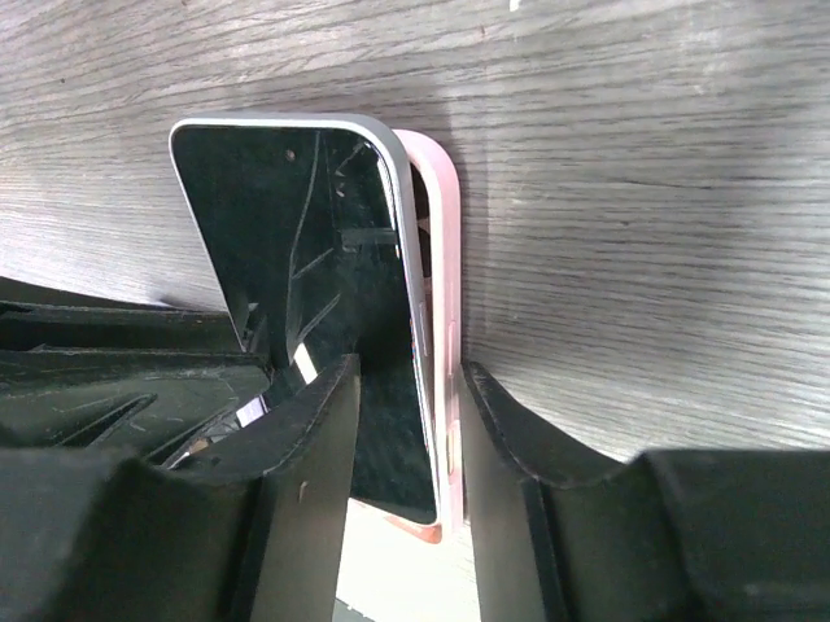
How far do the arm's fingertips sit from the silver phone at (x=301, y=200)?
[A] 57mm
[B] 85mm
A
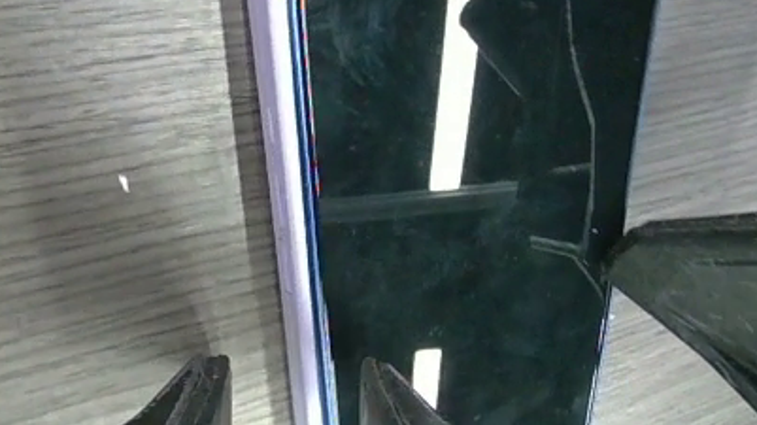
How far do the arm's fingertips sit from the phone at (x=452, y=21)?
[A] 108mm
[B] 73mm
B
